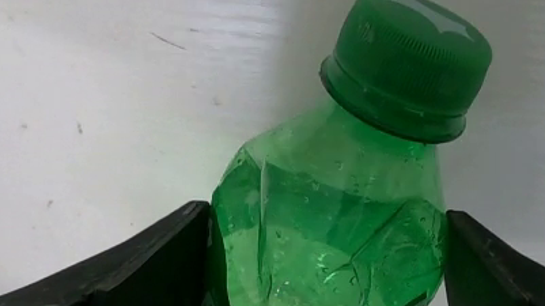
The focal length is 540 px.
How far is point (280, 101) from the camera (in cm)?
17.4
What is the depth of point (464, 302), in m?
0.118
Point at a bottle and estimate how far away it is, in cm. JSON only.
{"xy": [328, 230], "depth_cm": 11.4}
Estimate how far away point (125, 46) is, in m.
0.170
